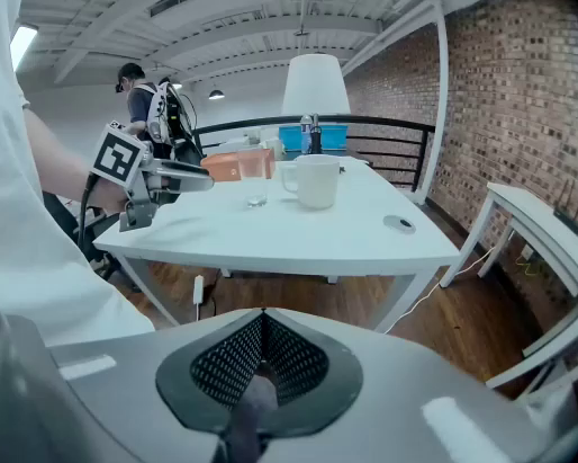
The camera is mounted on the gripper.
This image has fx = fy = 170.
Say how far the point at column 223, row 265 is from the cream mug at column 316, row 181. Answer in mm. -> 236 mm.
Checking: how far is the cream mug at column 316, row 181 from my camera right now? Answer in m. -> 0.334 m.
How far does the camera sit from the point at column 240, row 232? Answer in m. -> 0.303 m.
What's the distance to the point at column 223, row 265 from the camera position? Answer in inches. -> 10.4 in.
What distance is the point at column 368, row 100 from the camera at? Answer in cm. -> 313.9 cm.
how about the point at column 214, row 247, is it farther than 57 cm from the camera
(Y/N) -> N.
